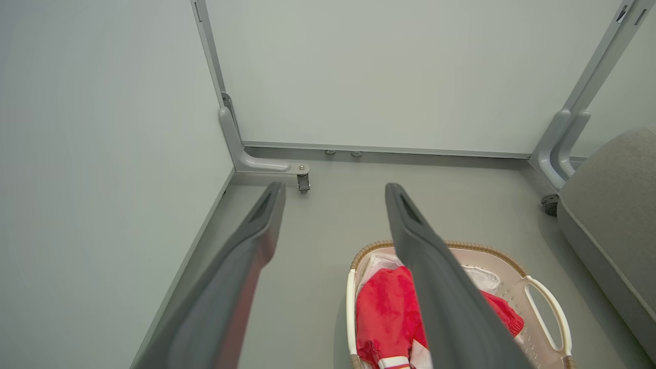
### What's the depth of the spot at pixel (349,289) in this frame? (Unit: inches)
14.5

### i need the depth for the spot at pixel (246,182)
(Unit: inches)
30.4

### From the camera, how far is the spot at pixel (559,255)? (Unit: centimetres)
60.1

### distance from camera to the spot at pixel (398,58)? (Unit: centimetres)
61.2

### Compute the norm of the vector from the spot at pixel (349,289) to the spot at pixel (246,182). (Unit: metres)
0.516

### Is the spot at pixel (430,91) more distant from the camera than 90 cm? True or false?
false

